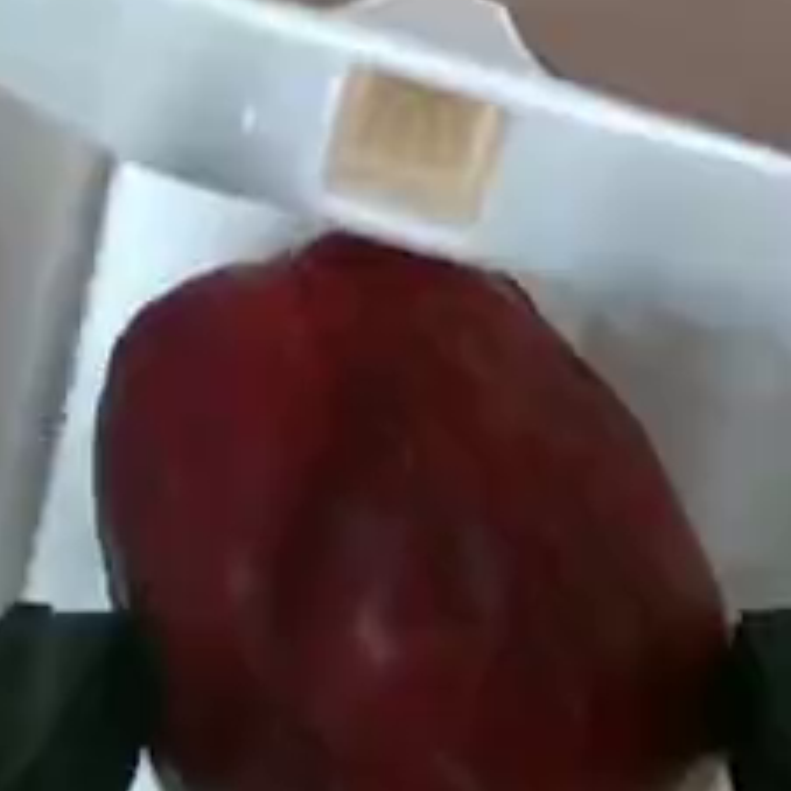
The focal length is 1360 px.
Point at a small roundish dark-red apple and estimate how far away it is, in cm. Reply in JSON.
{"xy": [393, 628], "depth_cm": 11.7}
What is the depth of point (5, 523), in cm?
19.5
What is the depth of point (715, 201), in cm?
8.2
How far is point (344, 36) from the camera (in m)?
0.08
